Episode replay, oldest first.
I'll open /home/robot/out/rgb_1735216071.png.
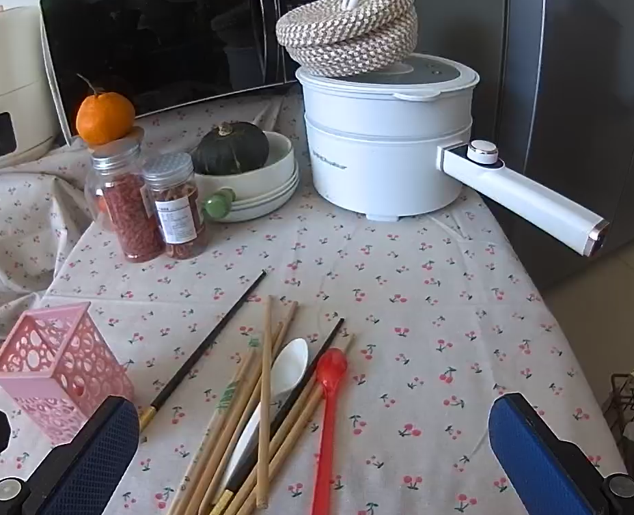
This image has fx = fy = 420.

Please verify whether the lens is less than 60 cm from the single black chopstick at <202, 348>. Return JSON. {"value": true}
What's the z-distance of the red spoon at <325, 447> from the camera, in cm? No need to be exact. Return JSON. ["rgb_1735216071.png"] {"value_cm": 29}
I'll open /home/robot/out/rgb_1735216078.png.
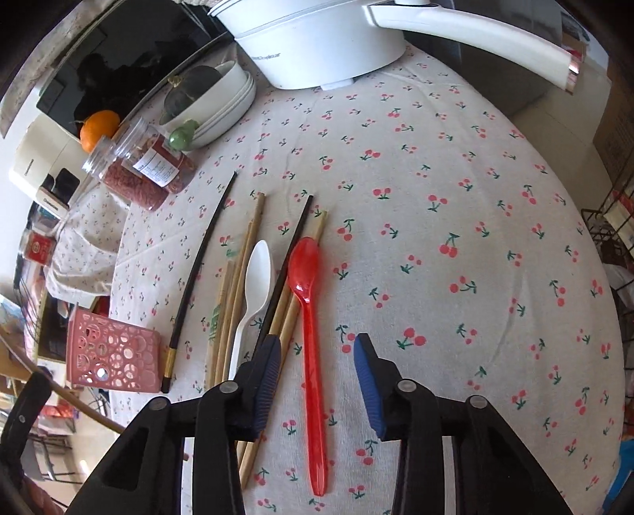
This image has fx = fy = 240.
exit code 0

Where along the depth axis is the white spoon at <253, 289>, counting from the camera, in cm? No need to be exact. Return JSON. {"value_cm": 18}
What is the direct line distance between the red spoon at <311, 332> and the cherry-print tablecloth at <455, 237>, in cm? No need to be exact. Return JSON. {"value_cm": 12}
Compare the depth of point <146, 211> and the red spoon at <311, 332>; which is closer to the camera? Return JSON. {"value": "red spoon at <311, 332>"}
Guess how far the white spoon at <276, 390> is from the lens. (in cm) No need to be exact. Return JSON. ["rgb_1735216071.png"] {"value_cm": 33}
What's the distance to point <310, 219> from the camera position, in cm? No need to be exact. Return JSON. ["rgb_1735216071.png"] {"value_cm": 55}
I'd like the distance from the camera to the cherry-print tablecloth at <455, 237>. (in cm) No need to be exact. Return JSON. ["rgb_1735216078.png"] {"value_cm": 14}
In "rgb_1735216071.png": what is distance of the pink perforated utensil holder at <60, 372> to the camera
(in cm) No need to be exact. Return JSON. {"value_cm": 24}
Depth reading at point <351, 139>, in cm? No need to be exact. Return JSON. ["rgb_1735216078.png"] {"value_cm": 20}
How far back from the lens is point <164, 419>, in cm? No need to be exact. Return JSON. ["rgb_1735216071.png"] {"value_cm": 32}
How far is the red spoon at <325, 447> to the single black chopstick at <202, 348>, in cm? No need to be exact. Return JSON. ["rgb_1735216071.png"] {"value_cm": 16}
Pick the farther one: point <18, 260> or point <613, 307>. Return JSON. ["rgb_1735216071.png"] {"value": "point <613, 307>"}
